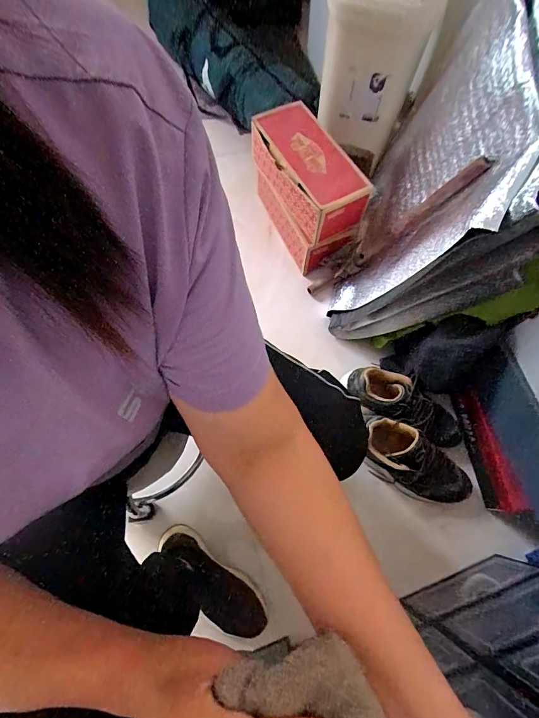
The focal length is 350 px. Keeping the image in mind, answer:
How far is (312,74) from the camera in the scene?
119.3 cm

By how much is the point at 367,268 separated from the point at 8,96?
0.83 metres

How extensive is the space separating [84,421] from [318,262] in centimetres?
79.0

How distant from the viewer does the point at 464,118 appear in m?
0.64

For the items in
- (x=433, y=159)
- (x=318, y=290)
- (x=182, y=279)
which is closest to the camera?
(x=182, y=279)

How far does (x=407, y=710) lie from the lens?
21.4cm

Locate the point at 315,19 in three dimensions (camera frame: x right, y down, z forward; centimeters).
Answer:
(14.1, -104.4, 109.1)

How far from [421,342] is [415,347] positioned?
26 mm

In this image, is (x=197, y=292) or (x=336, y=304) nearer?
(x=197, y=292)

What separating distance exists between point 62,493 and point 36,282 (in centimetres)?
16.9

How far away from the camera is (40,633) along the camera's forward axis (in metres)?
0.27

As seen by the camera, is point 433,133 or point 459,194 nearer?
point 459,194

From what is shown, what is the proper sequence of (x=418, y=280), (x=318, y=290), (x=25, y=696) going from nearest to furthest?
(x=25, y=696) → (x=418, y=280) → (x=318, y=290)

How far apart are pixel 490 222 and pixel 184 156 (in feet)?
1.54

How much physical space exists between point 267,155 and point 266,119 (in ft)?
0.32

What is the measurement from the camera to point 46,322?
166mm

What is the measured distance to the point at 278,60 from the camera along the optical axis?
0.98 meters

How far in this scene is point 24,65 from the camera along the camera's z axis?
0.403 feet

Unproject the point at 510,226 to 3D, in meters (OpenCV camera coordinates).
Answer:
(0.329, -0.181, 0.483)

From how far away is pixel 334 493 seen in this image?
11.21 inches

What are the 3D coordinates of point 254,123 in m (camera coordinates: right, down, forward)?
(-0.035, -0.555, 0.838)

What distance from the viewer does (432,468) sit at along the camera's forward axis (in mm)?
704

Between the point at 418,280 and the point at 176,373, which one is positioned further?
the point at 418,280
